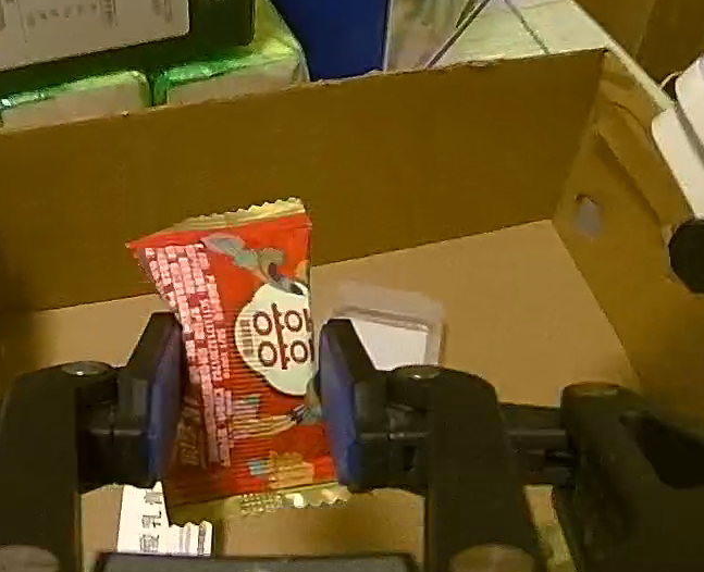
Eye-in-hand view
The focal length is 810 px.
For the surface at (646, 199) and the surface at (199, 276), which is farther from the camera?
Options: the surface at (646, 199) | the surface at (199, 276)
the surface at (646, 199)
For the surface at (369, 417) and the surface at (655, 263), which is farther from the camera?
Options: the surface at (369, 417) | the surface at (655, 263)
the surface at (655, 263)
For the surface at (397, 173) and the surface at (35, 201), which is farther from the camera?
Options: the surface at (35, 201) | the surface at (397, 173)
the surface at (397, 173)
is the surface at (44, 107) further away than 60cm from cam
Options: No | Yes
No
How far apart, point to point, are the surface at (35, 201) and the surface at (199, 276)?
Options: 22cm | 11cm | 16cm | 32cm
22cm
